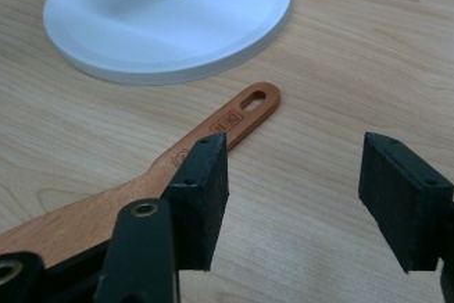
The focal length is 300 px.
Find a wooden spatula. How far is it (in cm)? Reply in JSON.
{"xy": [74, 228], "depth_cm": 14.9}
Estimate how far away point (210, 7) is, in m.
0.246
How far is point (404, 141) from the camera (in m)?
0.187
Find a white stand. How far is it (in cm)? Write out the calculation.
Position in the image: (147, 28)
Edges: (46, 27), (282, 27)
Apparent span = 282 − 46 = 236 px
Physical span ≈ 18.4 cm
Depth = focal length × physical span / apparent span = 300 × 18.4 / 236 = 23.4 cm
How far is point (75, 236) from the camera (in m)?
0.146
